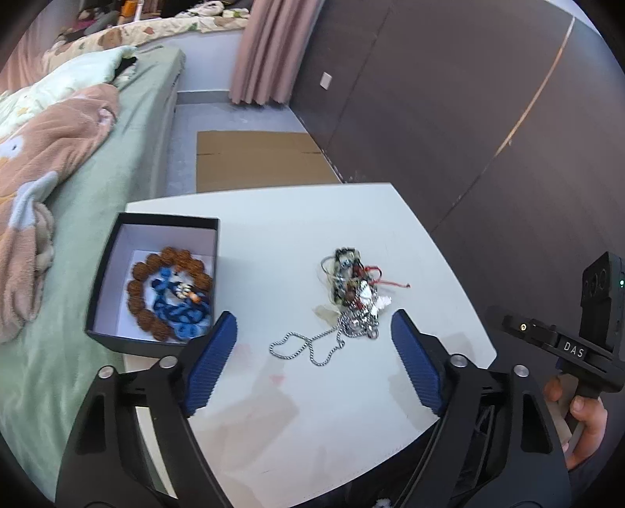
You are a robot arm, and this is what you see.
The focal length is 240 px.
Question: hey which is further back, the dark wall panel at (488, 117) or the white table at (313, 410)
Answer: dark wall panel

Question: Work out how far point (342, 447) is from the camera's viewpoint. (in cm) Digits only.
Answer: 16.7

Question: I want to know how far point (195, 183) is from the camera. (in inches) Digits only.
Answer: 35.4

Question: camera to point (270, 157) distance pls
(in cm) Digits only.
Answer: 114.3

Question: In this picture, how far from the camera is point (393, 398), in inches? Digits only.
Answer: 8.2

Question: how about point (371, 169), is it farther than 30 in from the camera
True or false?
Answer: True.

